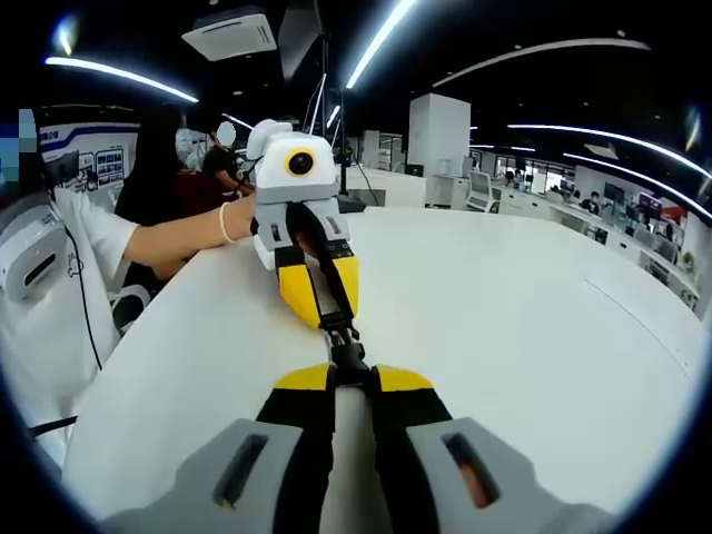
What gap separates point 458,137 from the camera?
4066mm

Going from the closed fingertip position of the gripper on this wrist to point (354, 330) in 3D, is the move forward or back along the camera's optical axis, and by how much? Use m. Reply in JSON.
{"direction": "forward", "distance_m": 0.030}

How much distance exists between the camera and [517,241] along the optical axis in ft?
1.309

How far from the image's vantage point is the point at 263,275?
234mm

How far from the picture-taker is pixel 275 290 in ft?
0.684

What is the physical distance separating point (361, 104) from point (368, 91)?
0.471m

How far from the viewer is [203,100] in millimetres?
3241

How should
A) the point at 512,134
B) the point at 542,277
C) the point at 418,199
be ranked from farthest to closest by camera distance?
1. the point at 512,134
2. the point at 418,199
3. the point at 542,277

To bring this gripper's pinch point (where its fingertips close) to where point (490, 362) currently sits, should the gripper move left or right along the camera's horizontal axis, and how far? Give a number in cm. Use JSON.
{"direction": "right", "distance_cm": 8.1}

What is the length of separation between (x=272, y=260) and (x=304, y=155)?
9.6 centimetres

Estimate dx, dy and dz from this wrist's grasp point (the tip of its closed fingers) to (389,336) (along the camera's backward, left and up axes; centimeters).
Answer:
(-3.2, -1.3, 0.5)

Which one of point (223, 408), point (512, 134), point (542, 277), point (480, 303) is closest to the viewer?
point (223, 408)

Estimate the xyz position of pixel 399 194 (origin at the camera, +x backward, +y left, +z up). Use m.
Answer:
(-2.042, -0.405, 0.649)

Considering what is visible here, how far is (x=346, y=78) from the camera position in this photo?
3.539 m

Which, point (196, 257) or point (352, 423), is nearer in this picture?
point (352, 423)

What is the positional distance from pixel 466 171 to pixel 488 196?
1141 mm

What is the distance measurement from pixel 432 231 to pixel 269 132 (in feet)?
1.054

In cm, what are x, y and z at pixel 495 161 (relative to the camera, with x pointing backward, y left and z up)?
(-460.2, -343.7, 254.2)

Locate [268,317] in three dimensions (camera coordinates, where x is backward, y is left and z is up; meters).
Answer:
(-0.172, 0.068, -0.041)

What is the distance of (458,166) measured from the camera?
391.8cm

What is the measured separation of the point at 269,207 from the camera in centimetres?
20.8

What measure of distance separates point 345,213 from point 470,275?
1.084 feet

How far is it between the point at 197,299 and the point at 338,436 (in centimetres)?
17.5

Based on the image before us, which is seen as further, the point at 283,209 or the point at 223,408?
the point at 283,209

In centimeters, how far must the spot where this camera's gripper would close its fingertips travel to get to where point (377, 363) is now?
1.0

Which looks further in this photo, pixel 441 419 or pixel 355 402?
pixel 355 402

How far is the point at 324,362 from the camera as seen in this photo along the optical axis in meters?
0.136
